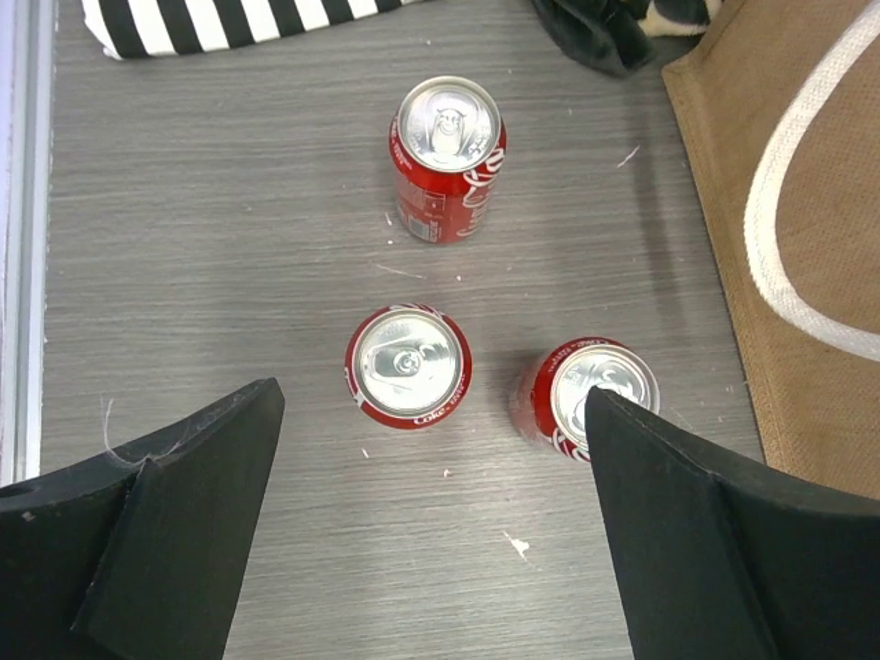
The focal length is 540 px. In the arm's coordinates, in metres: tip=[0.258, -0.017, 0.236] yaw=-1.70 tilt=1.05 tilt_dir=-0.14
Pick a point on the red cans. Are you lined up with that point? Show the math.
Red cans: pixel (410, 366)
Going straight down, the gripper lands at: (430, 407)
Gap right in the image ≈ -0.010 m
Gap up in the image ≈ 0.020 m
Image right, in the arm's axes = (cos(yaw), sin(yaw)) = (cos(-1.70), sin(-1.70)) = (-0.129, -0.992)
Image up, in the arm's axes = (-sin(yaw), cos(yaw)) = (0.992, -0.129)
Move = gap right × image right + gap up × image up = -0.010 × (-0.129, -0.992) + 0.020 × (0.992, -0.129) = (0.021, 0.007) m
Goal = tip + move = (0.258, -0.017) + (0.021, 0.007) = (0.279, -0.010) m
Length of the move = √(0.021² + 0.007²) = 0.022 m
Lined up (within 0.02 m)? 0.022 ≥ 0.02, so no
